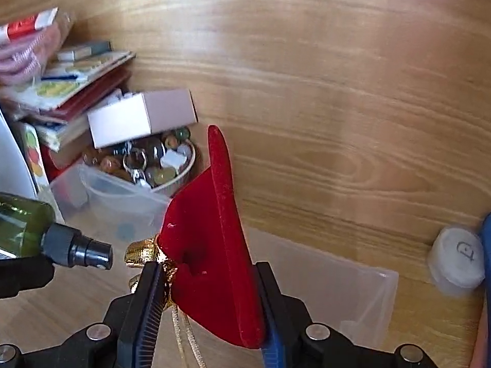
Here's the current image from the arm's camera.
measured distance the white roll located at (458,259) to the white box located at (142,118) - 12in.
the white box located at (142,118) max extent - 4in.
the white roll located at (458,259) distance to camera - 8in.
depth to the white box located at (142,118) - 10in.
